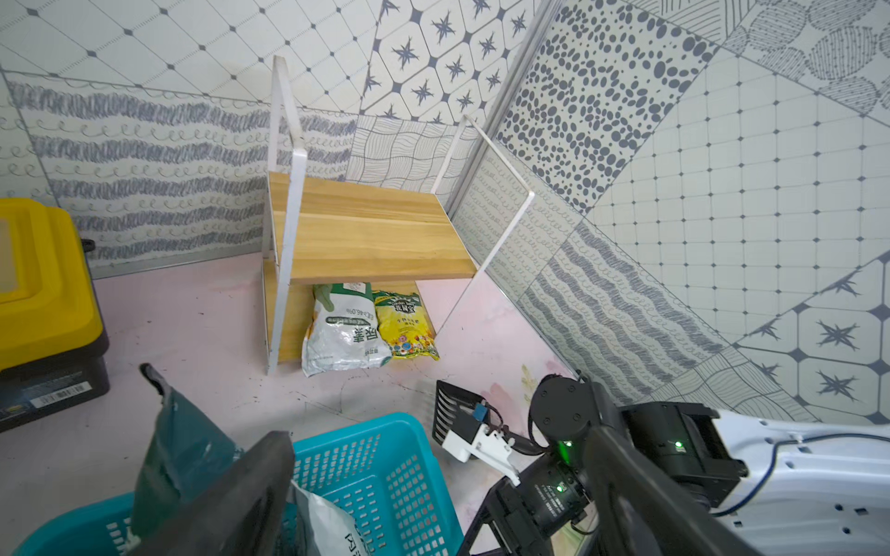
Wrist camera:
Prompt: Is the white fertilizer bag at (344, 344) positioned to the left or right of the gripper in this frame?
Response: Left.

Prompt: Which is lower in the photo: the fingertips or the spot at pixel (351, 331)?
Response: The fingertips.

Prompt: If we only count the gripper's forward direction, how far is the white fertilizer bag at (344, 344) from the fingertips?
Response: ~32.2 centimetres.

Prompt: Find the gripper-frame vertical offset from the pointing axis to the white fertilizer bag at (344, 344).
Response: Down: 22.6 centimetres.

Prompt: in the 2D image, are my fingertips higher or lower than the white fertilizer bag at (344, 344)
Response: Lower.

